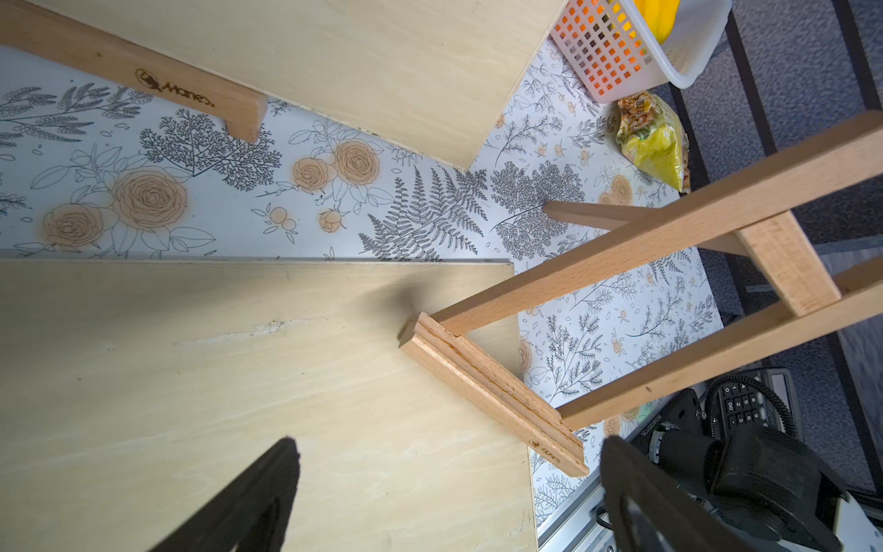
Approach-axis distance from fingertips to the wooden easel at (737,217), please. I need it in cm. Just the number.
7.2
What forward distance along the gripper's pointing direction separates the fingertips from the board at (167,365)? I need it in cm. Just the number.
9.4
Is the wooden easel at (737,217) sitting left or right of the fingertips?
right
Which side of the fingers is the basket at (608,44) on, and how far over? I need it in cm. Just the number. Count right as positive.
19.0
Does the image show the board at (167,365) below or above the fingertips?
above
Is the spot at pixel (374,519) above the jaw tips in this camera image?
no
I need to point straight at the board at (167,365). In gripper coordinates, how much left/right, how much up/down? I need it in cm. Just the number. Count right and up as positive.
(-18.3, -5.4)
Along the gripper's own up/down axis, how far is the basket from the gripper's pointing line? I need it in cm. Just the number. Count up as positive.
14.8
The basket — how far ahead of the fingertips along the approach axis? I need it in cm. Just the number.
37.4
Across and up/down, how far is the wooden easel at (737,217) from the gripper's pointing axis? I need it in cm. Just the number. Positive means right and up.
(13.0, 4.7)
